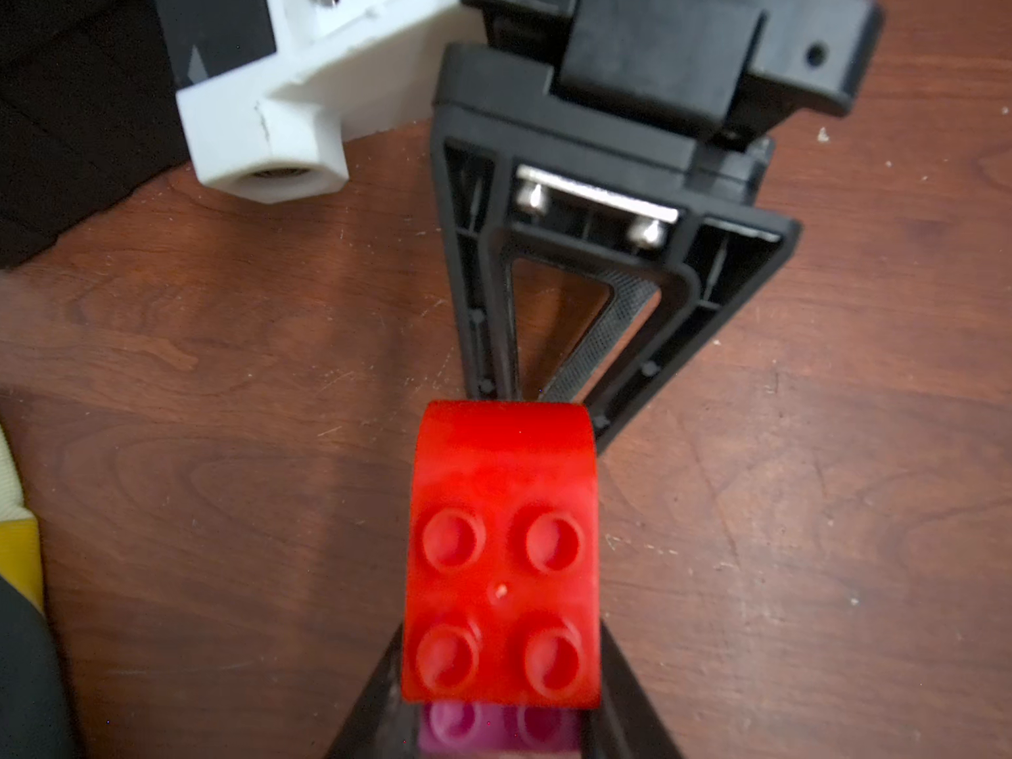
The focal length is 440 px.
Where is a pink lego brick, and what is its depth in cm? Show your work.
Position in the image: (463, 727)
Endpoints: (420, 727), (579, 727)
Apparent span = 579 − 420 = 159 px
True span ≈ 2.5 cm
Depth = focal length × true span / apparent span = 440 × 2.5 / 159 = 6.9 cm
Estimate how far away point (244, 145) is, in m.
0.100
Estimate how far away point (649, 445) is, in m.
0.170
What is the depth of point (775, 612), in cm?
15.5
